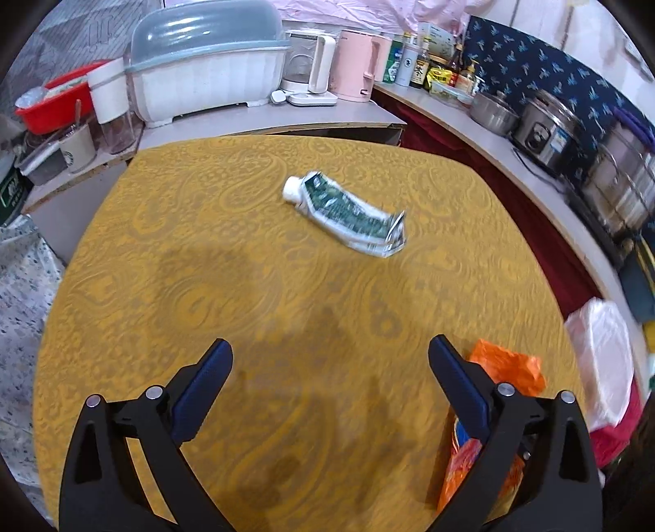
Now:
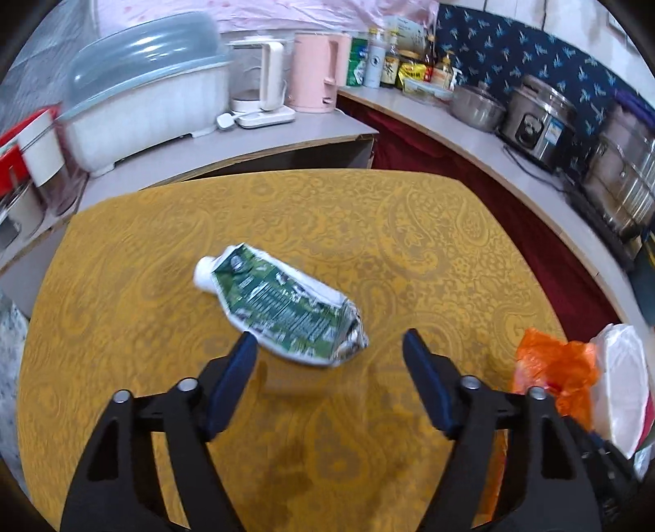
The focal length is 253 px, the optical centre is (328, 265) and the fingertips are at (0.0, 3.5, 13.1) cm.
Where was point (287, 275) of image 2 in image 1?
[349, 198]
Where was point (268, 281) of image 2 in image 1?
[337, 198]
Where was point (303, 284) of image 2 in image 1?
[360, 205]
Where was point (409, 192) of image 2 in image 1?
[432, 167]
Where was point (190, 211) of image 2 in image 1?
[263, 155]
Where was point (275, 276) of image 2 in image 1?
[342, 196]
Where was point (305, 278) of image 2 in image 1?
[361, 202]
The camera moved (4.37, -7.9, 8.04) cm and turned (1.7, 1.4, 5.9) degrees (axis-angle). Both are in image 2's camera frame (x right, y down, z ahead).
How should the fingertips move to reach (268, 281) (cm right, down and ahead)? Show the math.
Match in image 1: (337, 198)
Lens distortion: small
With the camera's turn undone = (337, 198) rotated by (-1.7, -1.4, -5.9) degrees = (324, 206)
Shift in y = 206 - 281 = -75 px
Pixels from centre = 206 - 265 = -59 px
Depth = (focal length * move down - pixels from centre * move ahead) / shift = (253 * (-7.9) - (-59) * 8.04) / (-75) = (-1998.7 - (-474.36)) / (-75) = -1524.34 / (-75) = 20.3 cm
Right of the camera = (x - centre x) * depth / focal length = (268 - 328) * 20.3 / 253 = -4.8 cm
Down from the camera = (y - centre y) * depth / focal length = (281 - 265) * 20.3 / 253 = 1.3 cm
Offset = (right, down, depth) - fingertips = (-4.8, 1.3, 20.3) - (0.0, 3.5, 13.1) = (-4.8, -2.2, 7.2) cm
Would closing now pinch that exact spot? no
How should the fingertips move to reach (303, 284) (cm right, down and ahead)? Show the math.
Match in image 1: (360, 205)
Lens distortion: small
With the camera's turn undone = (360, 205) rotated by (-1.7, -1.4, -5.9) degrees = (348, 210)
Shift in y = 210 - 284 = -74 px
Pixels from centre = 210 - 265 = -55 px
Depth = (focal length * move down - pixels from centre * move ahead) / shift = (253 * (-7.9) - (-55) * 8.04) / (-74) = (-1998.7 - (-442.2)) / (-74) = -1556.5 / (-74) = 21.0 cm
Right of the camera = (x - centre x) * depth / focal length = (303 - 328) * 21.0 / 253 = -2.1 cm
Down from the camera = (y - centre y) * depth / focal length = (284 - 265) * 21.0 / 253 = 1.6 cm
Offset = (right, down, depth) - fingertips = (-2.1, 1.6, 21.0) - (0.0, 3.5, 13.1) = (-2.1, -1.9, 7.9) cm
Would closing now pinch that exact spot? no
